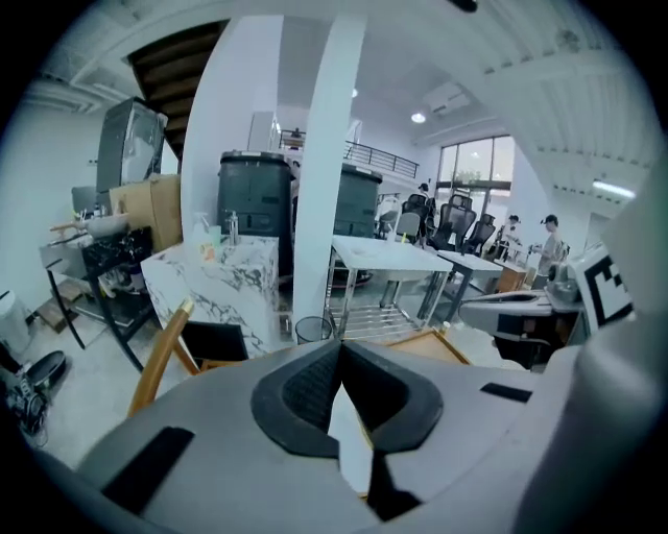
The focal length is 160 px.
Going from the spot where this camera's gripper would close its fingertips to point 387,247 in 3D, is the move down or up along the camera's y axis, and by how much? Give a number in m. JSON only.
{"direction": "up", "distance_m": 0.165}

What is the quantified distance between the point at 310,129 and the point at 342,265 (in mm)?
898

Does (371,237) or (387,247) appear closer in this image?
(387,247)

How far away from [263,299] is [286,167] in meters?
0.98

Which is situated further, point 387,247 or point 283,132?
point 283,132

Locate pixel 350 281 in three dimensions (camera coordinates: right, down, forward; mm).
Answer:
(59, 78, 732)

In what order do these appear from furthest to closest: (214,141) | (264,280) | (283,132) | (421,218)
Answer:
(283,132) → (421,218) → (214,141) → (264,280)

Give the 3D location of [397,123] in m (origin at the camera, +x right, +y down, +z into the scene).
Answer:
(2.294, -5.445, 4.638)

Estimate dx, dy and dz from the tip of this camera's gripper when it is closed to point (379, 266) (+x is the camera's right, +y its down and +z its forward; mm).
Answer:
(190, -44, 620)

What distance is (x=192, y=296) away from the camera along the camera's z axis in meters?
0.40

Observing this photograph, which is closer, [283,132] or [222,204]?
[222,204]

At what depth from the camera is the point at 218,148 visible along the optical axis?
94.8cm

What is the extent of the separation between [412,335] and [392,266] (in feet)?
1.29

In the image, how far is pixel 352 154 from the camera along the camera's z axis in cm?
544.3

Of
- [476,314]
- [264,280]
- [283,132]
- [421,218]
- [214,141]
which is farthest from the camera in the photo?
[283,132]

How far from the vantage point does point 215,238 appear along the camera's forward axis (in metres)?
0.67

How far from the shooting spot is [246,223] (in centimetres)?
101.7

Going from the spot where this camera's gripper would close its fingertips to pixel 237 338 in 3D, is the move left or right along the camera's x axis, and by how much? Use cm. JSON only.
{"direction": "left", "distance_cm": 37.1}

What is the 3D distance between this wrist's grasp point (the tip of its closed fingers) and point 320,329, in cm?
107.7

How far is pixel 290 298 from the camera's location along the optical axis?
1.15 meters

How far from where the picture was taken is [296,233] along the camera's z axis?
0.84 m

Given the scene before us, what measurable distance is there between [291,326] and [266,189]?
3.254ft

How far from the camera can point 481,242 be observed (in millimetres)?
2047

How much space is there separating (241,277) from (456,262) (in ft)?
4.96

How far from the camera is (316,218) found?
2.745ft

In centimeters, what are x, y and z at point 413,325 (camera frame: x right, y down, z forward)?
(63.7, 51.4, 119.2)

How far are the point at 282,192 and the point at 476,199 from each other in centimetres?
615.3
